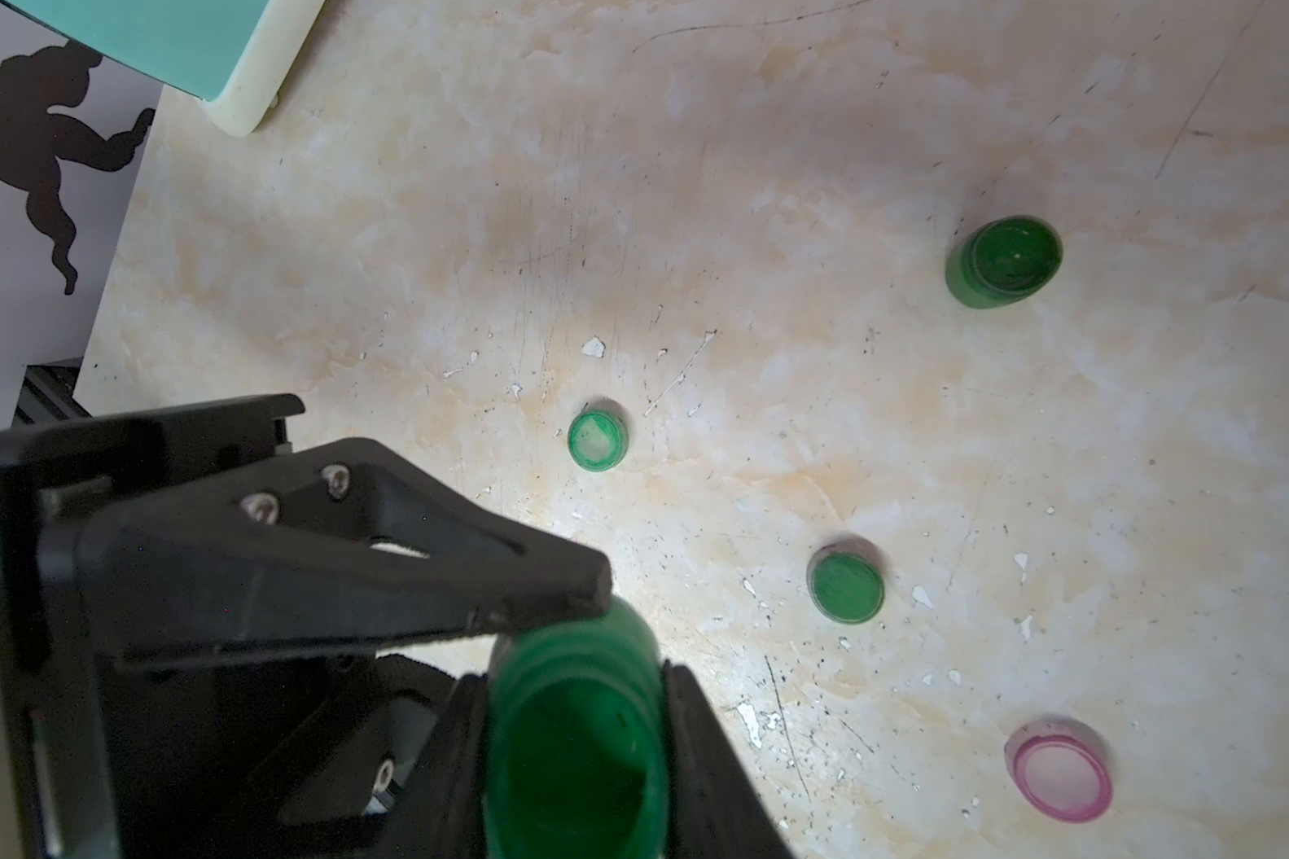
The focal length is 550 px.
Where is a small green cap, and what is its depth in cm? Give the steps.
Pixel: (596, 440)
Opposite edges: (576, 418), (619, 462)
Apparent size = √((619 − 576)² + (462 − 418)²) = 62 px
True size ≈ 3.3 cm
Depth = focal length × true size ÷ apparent size = 550 × 3.3 ÷ 62 = 29.3 cm
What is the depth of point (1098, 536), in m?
0.235
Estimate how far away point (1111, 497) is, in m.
0.234
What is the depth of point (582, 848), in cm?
7.5
